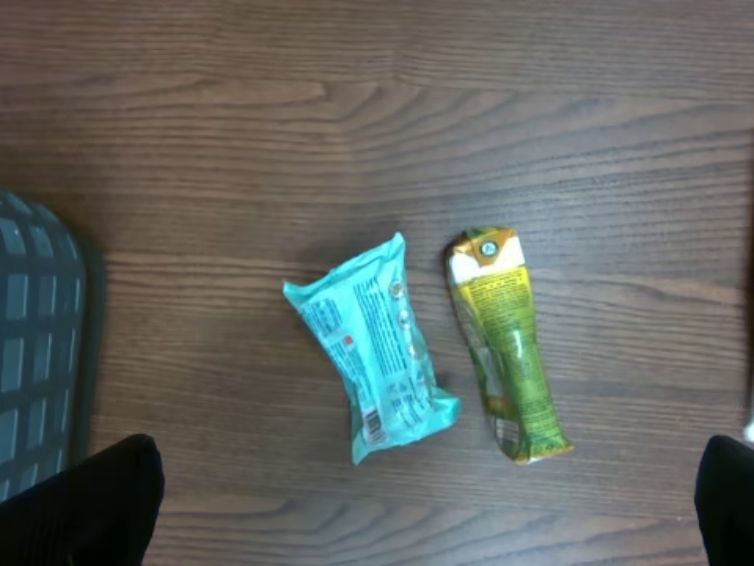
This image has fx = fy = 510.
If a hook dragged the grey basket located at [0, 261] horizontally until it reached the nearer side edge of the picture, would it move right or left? left
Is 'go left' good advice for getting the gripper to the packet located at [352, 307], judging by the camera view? yes
